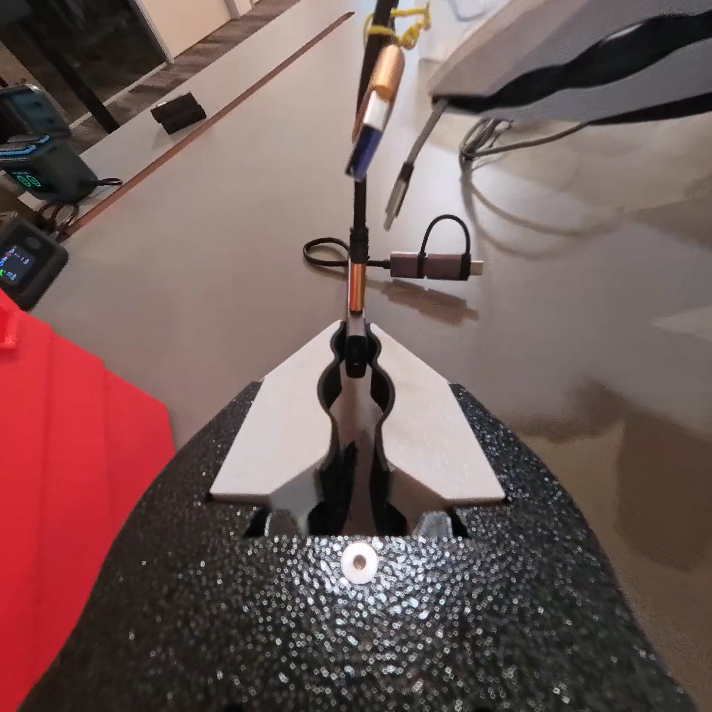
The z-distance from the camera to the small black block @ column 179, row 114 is 38.4 cm.
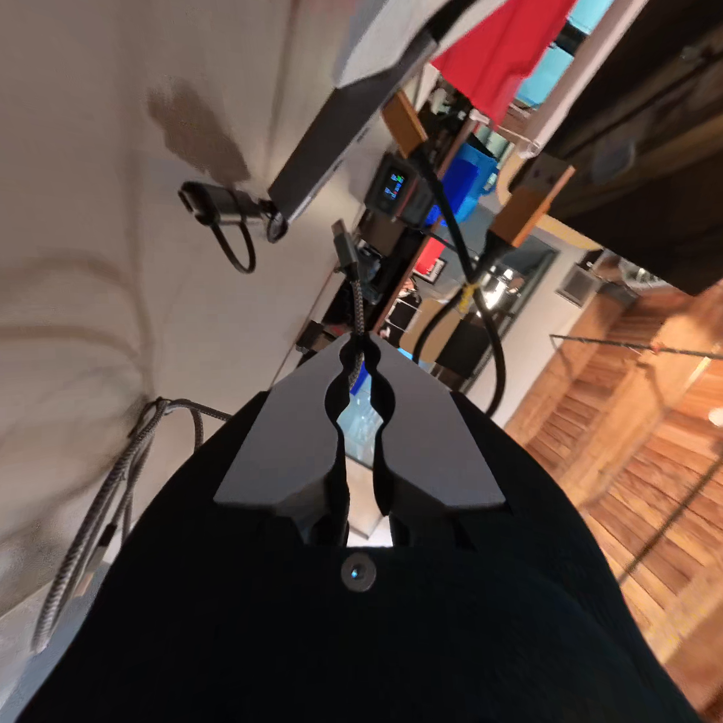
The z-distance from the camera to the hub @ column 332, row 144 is 14.1 cm.
